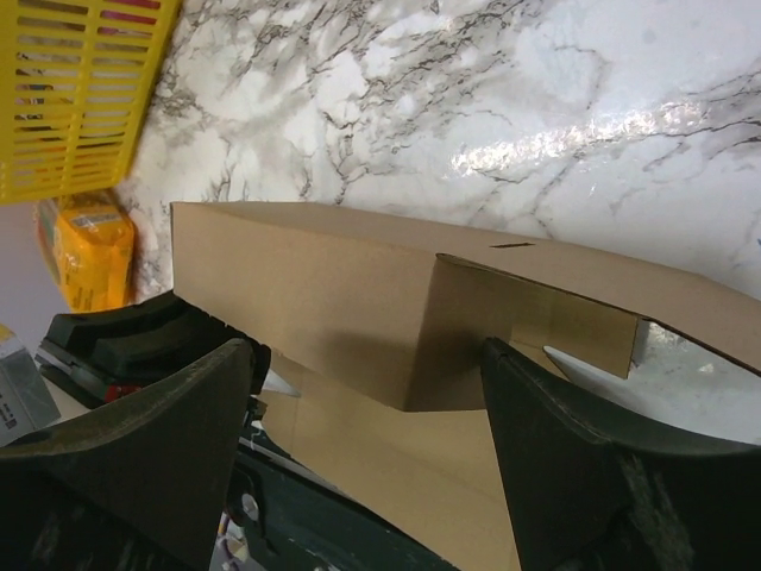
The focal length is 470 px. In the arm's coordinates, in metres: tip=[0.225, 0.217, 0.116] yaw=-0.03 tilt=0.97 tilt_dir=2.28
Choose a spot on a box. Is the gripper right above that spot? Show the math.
Box: pixel (382, 303)
Spot straight below the gripper: (364, 349)
Offset right in the picture ~ 0.007 m
Offset up in the picture ~ 0.015 m
Picture right, in the arm's axes = (cos(yaw), sin(yaw)) = (cos(-0.03), sin(-0.03)) = (1.000, -0.030)
Picture up, in the arm's axes = (-sin(yaw), cos(yaw)) = (0.030, 1.000)
Move = offset right * picture right + offset up * picture up = 0.007 * (1.000, -0.030) + 0.015 * (0.030, 1.000) = (0.007, 0.015) m
New position = tip + move = (0.225, 0.217) + (0.007, 0.015) = (0.232, 0.232) m
Distance to move = sqrt(0.007**2 + 0.015**2) = 0.017 m
Lined up (within 0.02 m)? 0.017 < 0.02, so yes
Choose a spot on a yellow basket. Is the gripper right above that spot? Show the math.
Yellow basket: pixel (80, 60)
Spot straight below the gripper: (364, 349)
Offset right in the picture ~ -0.339 m
Offset up in the picture ~ 0.150 m
Picture right, in the arm's axes = (cos(yaw), sin(yaw)) = (cos(-0.03), sin(-0.03)) = (1.000, -0.030)
Picture up, in the arm's axes = (-sin(yaw), cos(yaw)) = (0.030, 1.000)
Move = offset right * picture right + offset up * picture up = -0.339 * (1.000, -0.030) + 0.150 * (0.030, 1.000) = (-0.335, 0.160) m
New position = tip + move = (0.225, 0.217) + (-0.335, 0.160) = (-0.110, 0.377) m
Distance to move = sqrt((-0.335)**2 + 0.160**2) = 0.371 m
Lined up (within 0.02 m)? 0.371 >= 0.02, so no
